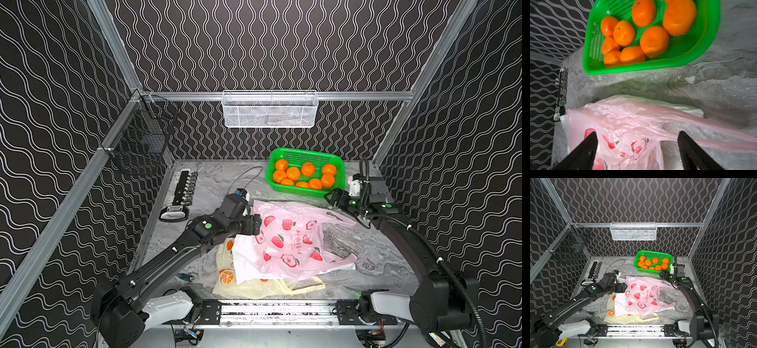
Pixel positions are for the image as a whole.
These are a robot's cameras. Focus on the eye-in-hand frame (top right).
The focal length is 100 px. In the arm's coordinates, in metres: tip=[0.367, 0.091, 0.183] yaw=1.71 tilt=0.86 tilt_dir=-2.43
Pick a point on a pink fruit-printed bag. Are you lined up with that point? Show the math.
Pink fruit-printed bag: at (624, 117)
Spot straight below the gripper: (667, 123)
Offset right in the image: about -0.096 m
Offset up in the image: about 0.005 m
Image right, in the arm's axes = (cos(yaw), sin(yaw)) = (cos(1.71), sin(1.71)) = (-0.139, 0.990)
Image up, in the arm's axes = (-sin(yaw), cos(yaw)) = (-0.990, -0.139)
Move = offset right * image right + offset up * image up = -0.096 * (-0.139, 0.990) + 0.005 * (-0.990, -0.139) = (0.008, -0.096) m
Target = tip + move = (0.367, 0.091) + (0.008, -0.096) = (0.375, -0.005) m
Length of the move = sqrt(0.008^2 + (-0.096)^2) = 0.096 m
Lined up (within 0.02 m)? 0.096 >= 0.02, so no
